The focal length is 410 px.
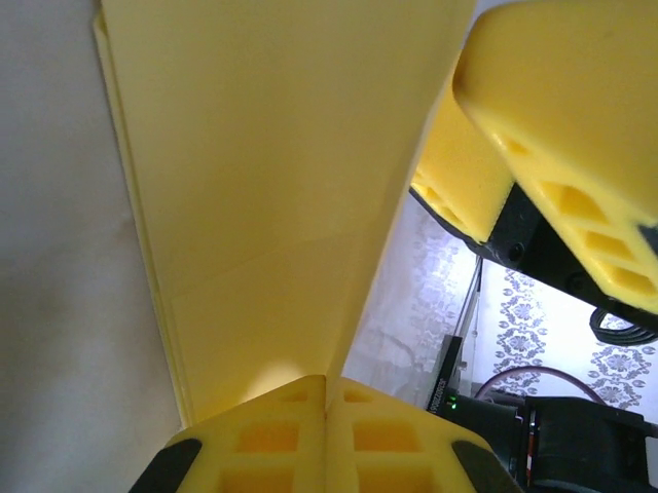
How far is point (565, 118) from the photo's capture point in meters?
0.058

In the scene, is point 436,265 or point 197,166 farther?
point 436,265

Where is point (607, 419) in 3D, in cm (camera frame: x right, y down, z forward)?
(21.3, 12.7, 29.8)

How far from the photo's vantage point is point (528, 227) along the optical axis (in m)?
0.130

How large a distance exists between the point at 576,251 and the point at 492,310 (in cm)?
60.3

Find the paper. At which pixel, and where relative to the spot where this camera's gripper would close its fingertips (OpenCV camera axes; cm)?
(268, 185), offset (-1.1, -4.7, -1.5)

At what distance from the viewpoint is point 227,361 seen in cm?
8.7

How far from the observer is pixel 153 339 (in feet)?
0.233

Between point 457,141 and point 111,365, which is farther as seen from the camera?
point 457,141

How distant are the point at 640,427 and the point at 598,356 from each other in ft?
1.134

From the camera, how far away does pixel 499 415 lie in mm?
334

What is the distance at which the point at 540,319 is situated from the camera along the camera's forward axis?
60.6 centimetres

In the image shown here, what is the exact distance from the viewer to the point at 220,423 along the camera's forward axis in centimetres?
6.9

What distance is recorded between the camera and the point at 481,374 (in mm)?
684

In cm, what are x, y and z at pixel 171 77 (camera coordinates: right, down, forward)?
(-2.4, -2.7, 6.3)

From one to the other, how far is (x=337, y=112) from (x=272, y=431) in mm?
59

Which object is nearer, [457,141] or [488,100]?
[488,100]
